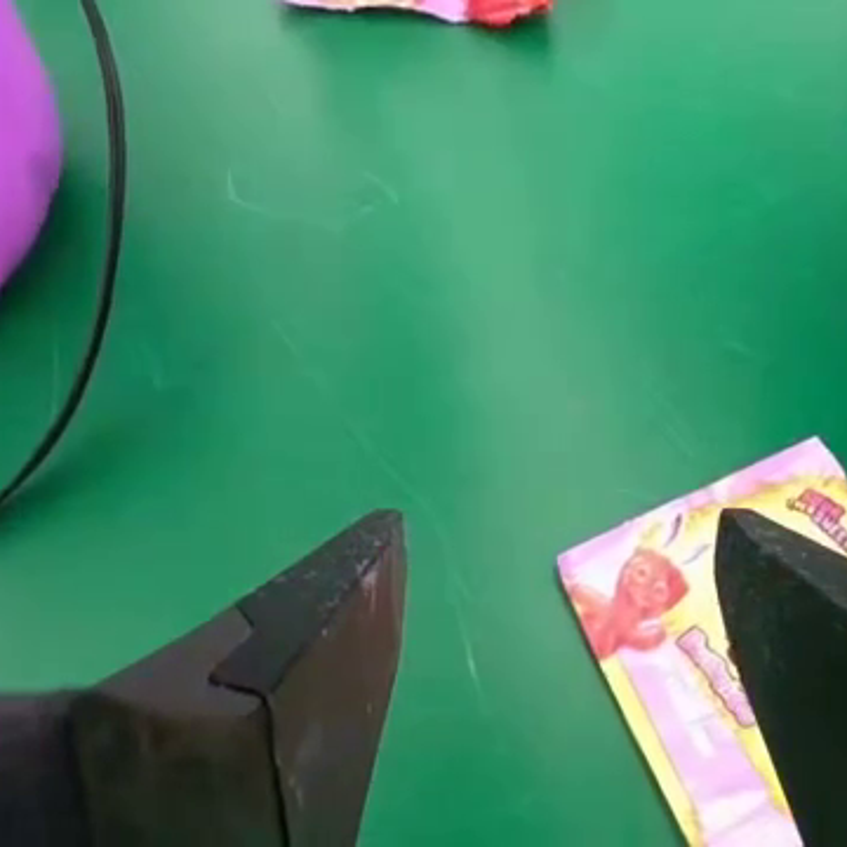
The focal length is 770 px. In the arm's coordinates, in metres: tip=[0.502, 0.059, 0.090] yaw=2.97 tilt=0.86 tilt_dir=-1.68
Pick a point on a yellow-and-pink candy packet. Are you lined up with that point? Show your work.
Yellow-and-pink candy packet: at (704, 636)
Spot straight below the gripper: (556, 666)
Error right in the picture ≈ 0.037 m
Error up in the picture ≈ 0.005 m
Picture right, in the arm's axes = (cos(yaw), sin(yaw)) = (cos(2.97), sin(2.97)) = (-0.985, 0.171)
Picture up, in the arm's axes = (-sin(yaw), cos(yaw)) = (-0.171, -0.985)
Move = error right · picture right + error up · picture up = 0.037 · (-0.985, 0.171) + 0.005 · (-0.171, -0.985) = (-0.037, 0.001) m
Goal = tip + move = (0.502, 0.059) + (-0.037, 0.001) = (0.465, 0.060) m
Length of the move = √((-0.037)² + 0.001²) = 0.037 m
Lined up (within 0.02 m)? 0.037 ≥ 0.02, so no
